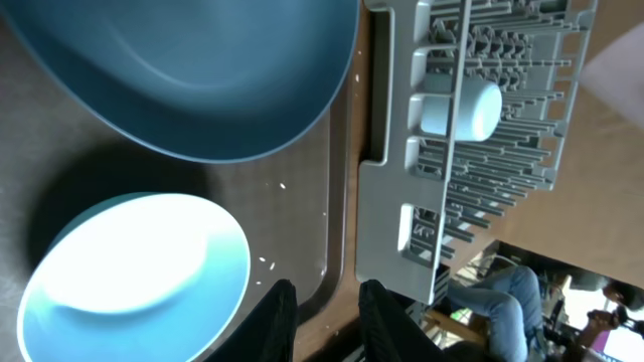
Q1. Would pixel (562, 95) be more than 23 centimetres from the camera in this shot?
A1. yes

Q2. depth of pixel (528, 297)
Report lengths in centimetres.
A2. 165.8 centimetres

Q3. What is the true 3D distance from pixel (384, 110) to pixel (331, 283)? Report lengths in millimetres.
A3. 196 millimetres

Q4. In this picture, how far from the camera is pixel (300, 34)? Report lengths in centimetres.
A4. 24.9 centimetres

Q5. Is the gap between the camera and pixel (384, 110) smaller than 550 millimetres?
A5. yes

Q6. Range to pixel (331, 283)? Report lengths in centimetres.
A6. 36.5 centimetres

